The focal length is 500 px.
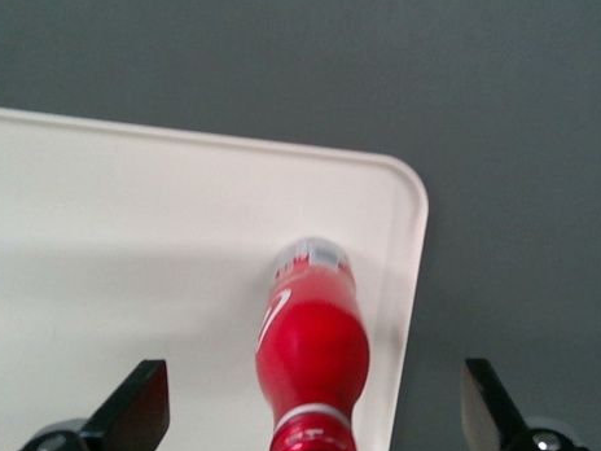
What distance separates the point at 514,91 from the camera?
287 mm

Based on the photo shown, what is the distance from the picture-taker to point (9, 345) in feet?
1.056

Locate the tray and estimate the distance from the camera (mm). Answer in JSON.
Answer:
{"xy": [78, 261], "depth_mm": 310}

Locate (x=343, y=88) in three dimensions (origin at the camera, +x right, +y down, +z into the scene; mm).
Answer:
(25, -80, 288)

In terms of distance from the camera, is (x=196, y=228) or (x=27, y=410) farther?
(x=27, y=410)

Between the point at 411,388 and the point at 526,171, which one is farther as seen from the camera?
the point at 411,388

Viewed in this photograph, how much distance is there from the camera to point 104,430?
0.375 ft

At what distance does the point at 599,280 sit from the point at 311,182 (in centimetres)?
20.0

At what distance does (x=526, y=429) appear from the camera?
0.327ft

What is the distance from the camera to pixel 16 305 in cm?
31.6

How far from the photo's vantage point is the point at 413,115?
0.291 m

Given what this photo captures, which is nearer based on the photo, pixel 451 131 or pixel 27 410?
pixel 451 131

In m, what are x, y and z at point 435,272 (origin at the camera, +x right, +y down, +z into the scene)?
(0.086, 0.030, 0.313)

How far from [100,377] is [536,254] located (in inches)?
11.29

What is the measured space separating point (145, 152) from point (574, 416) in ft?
1.092

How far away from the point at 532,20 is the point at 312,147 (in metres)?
0.150

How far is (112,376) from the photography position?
326 mm

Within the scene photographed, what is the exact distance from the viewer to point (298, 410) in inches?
6.39
